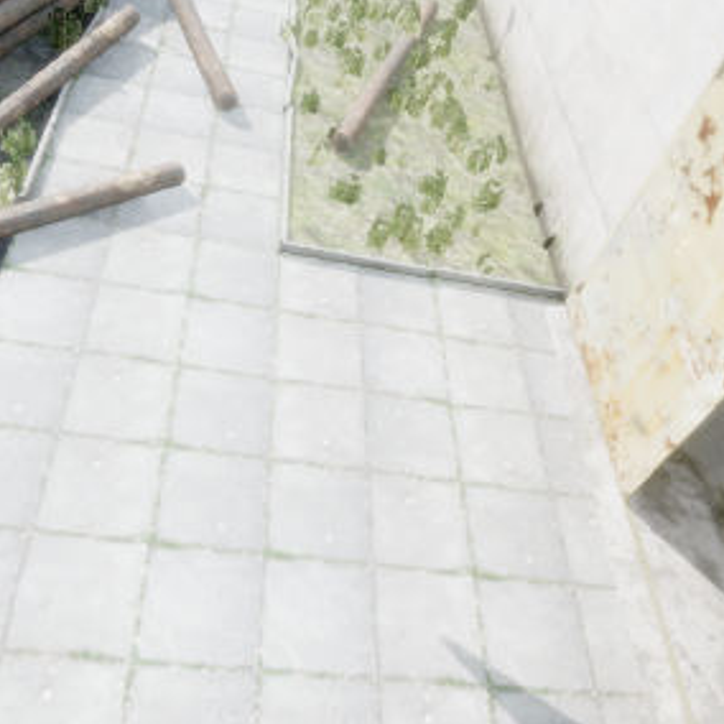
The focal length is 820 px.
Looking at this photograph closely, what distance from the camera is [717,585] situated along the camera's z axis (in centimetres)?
847

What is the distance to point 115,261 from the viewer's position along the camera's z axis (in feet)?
30.0

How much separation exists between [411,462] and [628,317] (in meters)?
2.95

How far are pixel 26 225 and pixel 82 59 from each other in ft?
10.8

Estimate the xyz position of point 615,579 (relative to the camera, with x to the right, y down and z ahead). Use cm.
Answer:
(249, 211, 830)

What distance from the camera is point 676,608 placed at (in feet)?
26.8

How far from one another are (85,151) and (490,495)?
6534 mm

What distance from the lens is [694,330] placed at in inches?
313

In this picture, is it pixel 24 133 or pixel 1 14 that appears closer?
pixel 24 133

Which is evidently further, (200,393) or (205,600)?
(200,393)

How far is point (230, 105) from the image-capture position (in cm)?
1147

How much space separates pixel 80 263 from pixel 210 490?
315 cm

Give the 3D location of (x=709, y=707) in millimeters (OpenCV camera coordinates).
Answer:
(3084, 3031, 7604)

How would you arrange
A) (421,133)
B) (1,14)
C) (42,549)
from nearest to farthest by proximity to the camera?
1. (42,549)
2. (1,14)
3. (421,133)

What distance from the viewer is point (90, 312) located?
8591 mm

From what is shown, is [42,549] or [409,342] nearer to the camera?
[42,549]

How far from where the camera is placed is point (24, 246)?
8.92 metres

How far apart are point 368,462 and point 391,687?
2.16 meters

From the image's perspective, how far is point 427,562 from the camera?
785 cm

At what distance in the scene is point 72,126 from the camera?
410 inches

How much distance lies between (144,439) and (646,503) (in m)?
5.26

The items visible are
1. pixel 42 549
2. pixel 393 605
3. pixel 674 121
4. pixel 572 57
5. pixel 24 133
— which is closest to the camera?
pixel 42 549

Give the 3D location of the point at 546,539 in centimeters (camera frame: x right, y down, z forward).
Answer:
(184, 173, 838)
